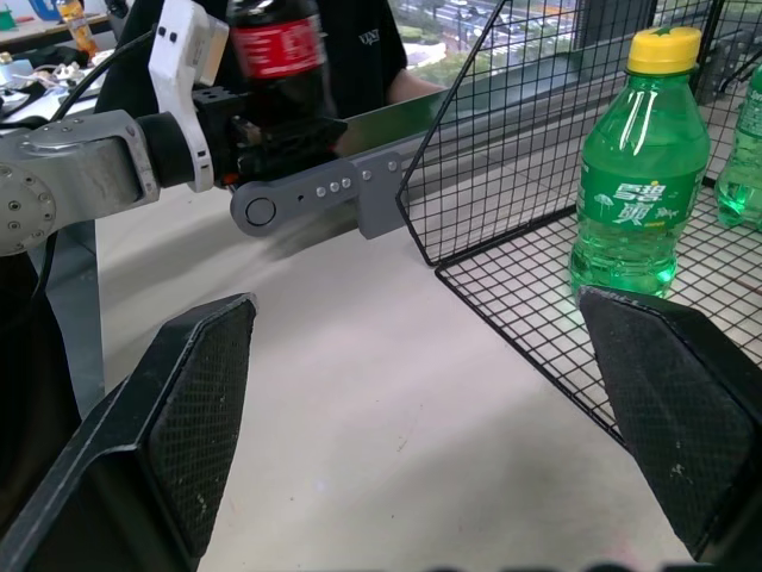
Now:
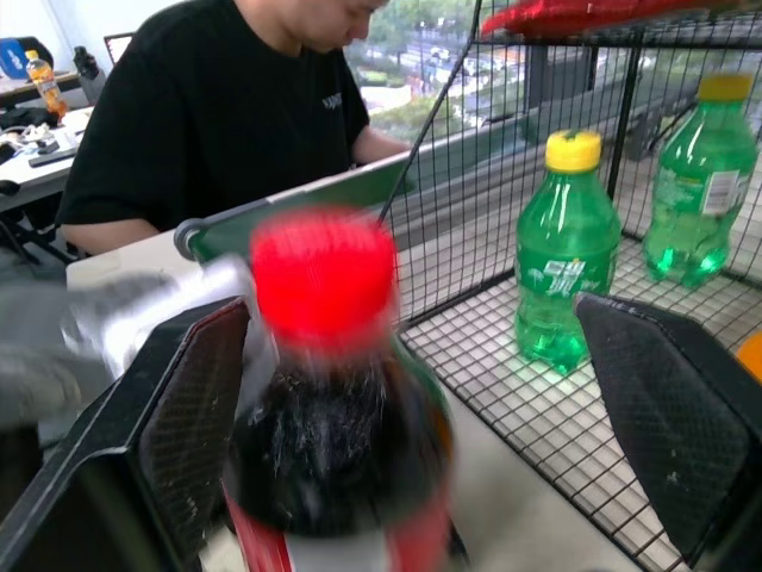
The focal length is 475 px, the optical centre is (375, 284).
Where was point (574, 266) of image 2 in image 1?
[651, 190]
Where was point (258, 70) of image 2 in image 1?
out of view
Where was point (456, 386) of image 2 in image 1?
[501, 326]
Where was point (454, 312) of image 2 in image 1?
[499, 251]
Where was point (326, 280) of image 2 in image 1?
moved
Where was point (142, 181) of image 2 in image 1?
hidden
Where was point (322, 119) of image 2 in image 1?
[358, 57]
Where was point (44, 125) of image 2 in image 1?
[74, 64]
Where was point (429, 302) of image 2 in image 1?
[473, 239]
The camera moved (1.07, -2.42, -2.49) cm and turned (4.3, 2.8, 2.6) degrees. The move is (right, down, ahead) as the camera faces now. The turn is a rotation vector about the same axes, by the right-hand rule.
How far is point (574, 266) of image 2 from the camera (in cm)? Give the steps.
Same point in image 1: (651, 190)
Lens distortion: small
With the camera's turn undone = (651, 190) rotated by (-4.3, -2.8, -2.6) degrees = (614, 217)
Disparity in y = 217 - 266 = -49 px
Pixels from centre = 217 - 284 = -67 px
Depth = (focal length * move down - pixels from centre * move ahead) / disparity = (475 * (-2.42) - (-67) * (-2.49)) / (-49) = (-1149.5 - 166.83) / (-49) = -1316.33 / (-49) = 26.9 cm
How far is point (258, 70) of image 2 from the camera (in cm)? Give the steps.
Same point in image 1: out of view, so can't triangulate
Depth: about 69.8 cm
